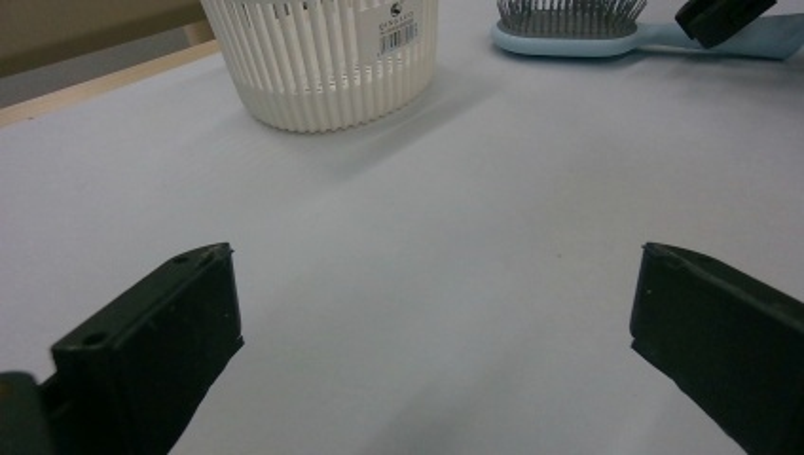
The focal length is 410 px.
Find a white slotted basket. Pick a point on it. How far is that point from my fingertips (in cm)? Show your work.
Where the fingertips would meet: at (437, 255), depth ≈ 11.4 cm
White slotted basket: at (313, 88), depth ≈ 25.1 cm
Ahead = object depth − fingertip depth = 25.1 − 11.4 = 13.7 cm
Right of the fingertips ≈ -6.4 cm
Down from the fingertips ≈ -9.3 cm
Total distance = √(ahead² + right² + down²) = √(13.7² + (-6.4)² + (-9.3)²) = 17.8 cm
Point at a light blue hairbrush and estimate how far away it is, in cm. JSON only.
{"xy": [545, 27], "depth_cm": 34.1}
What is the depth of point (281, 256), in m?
0.203
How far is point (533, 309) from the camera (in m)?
0.176
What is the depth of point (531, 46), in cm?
33.9
